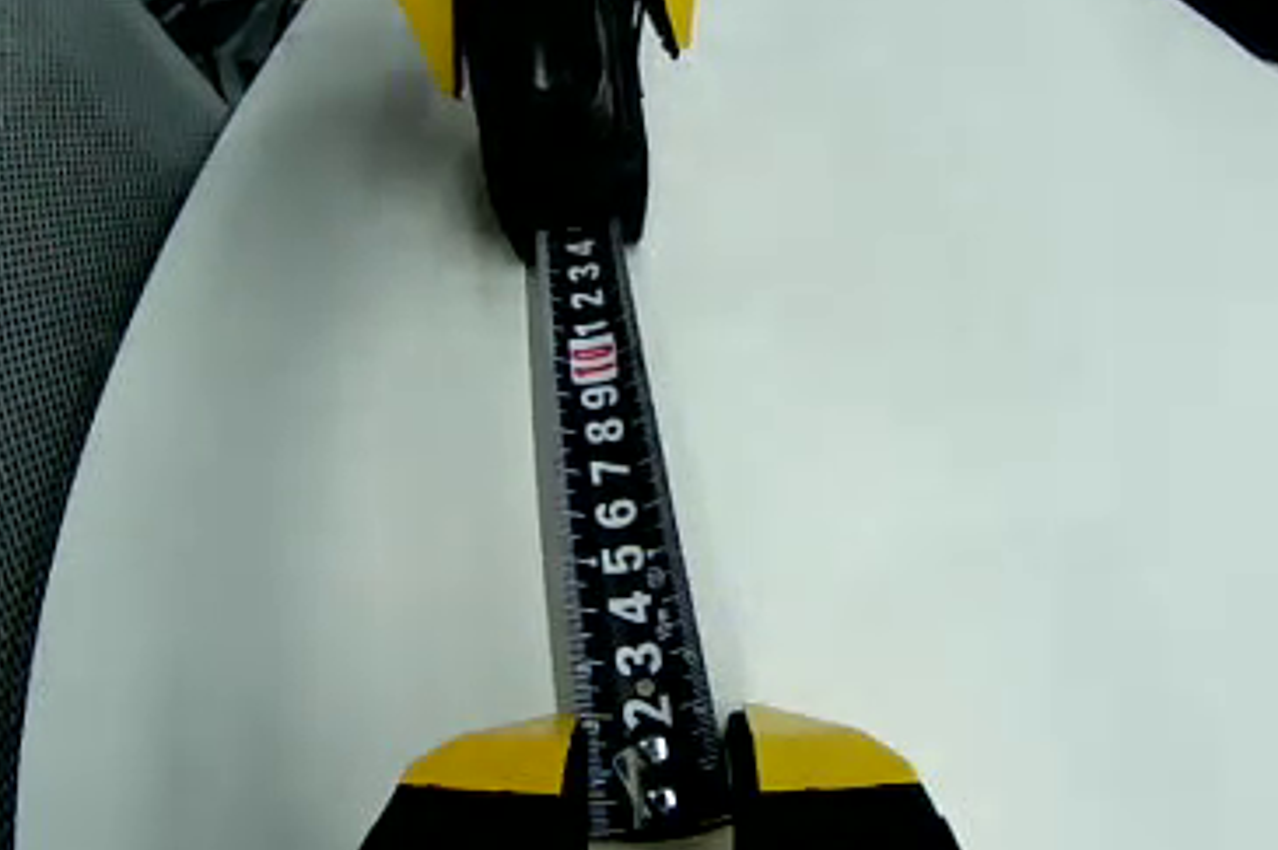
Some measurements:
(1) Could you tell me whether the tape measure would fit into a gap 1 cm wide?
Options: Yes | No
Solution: No
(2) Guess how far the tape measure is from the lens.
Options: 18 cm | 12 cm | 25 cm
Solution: 12 cm
